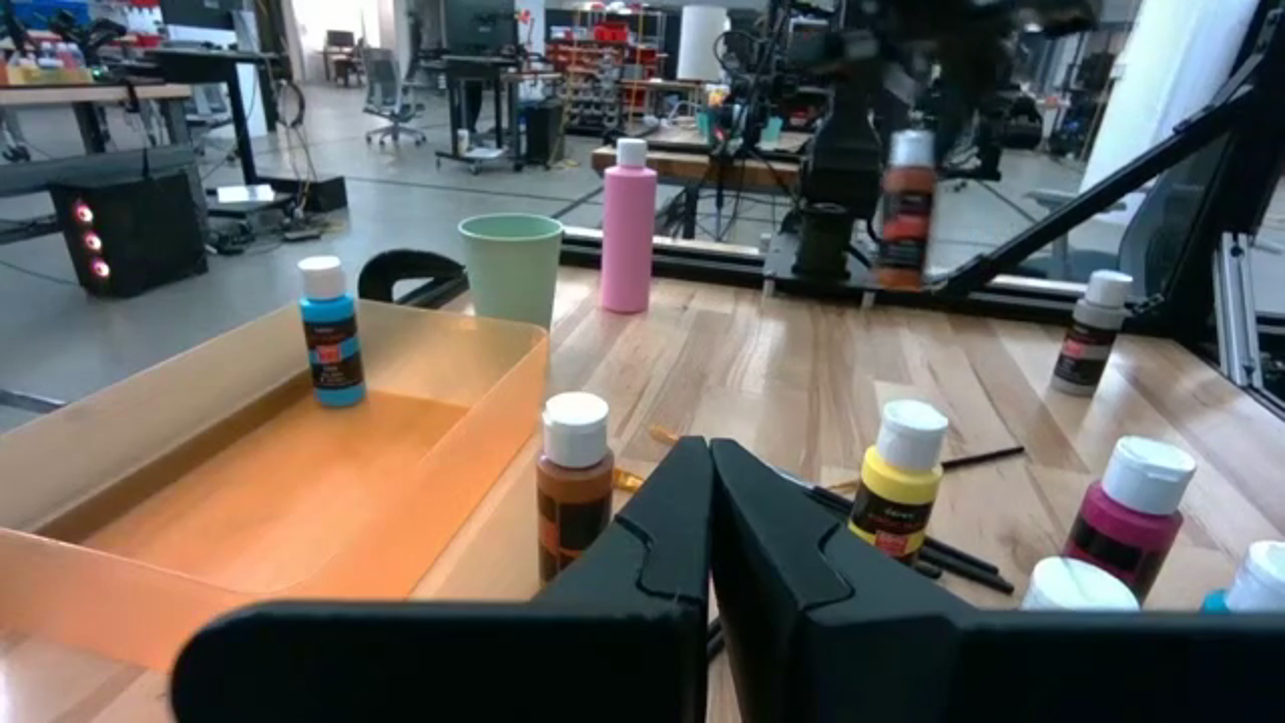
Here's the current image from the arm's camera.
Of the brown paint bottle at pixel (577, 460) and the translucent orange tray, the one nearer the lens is the brown paint bottle.
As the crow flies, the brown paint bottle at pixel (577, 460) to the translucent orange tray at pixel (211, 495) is 22 cm.
